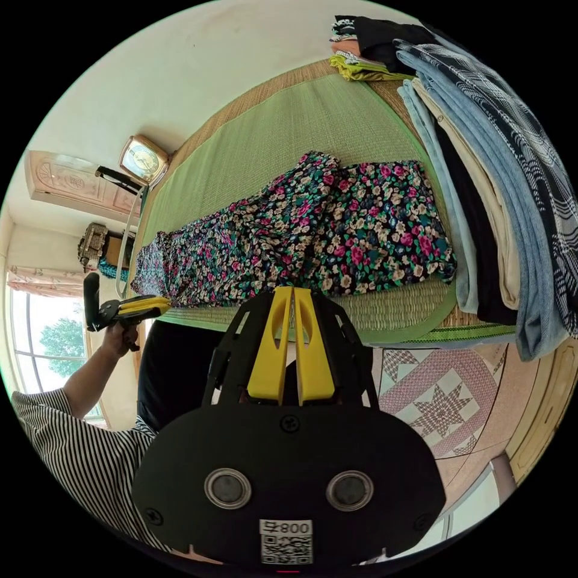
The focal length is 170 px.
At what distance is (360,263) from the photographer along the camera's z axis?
0.620 ft

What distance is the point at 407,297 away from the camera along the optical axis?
0.541ft

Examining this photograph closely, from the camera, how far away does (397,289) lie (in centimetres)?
17.1

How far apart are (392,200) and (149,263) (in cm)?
79.6

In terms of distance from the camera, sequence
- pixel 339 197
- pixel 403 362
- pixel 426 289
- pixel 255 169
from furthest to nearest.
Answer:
pixel 403 362, pixel 255 169, pixel 339 197, pixel 426 289

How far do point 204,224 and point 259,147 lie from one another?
235 millimetres

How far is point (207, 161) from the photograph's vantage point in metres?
0.440

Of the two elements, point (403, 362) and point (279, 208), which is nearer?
point (279, 208)

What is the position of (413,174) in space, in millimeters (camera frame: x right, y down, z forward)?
(160, -157, 153)

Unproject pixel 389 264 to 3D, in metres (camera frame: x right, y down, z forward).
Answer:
(0.110, -0.034, 0.171)

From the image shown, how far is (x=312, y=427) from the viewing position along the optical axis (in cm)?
4.3

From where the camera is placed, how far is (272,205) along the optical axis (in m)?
0.247

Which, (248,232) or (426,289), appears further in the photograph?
(248,232)

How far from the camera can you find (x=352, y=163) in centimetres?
20.8

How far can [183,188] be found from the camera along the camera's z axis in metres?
0.498

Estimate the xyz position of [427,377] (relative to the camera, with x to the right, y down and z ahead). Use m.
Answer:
(0.693, 0.425, 0.636)

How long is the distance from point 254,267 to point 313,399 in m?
0.220

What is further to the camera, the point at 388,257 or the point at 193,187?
the point at 193,187

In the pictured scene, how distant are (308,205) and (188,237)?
31.9cm

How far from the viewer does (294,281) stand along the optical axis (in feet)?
0.729

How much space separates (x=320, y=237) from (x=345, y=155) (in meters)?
0.161

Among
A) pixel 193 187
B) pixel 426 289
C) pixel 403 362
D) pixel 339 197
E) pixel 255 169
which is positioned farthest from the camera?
pixel 403 362

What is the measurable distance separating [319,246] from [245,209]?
0.145 meters
